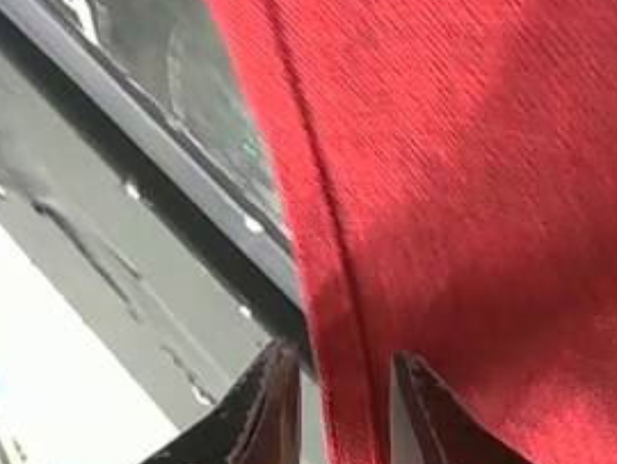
distance from camera to the surface at <71, 122>: 26.5 centimeters
distance between the surface at <451, 312> and the surface at <412, 170>: 2.5 centimeters
the surface at <412, 170> vs the surface at <138, 115> closest: The surface at <412, 170>
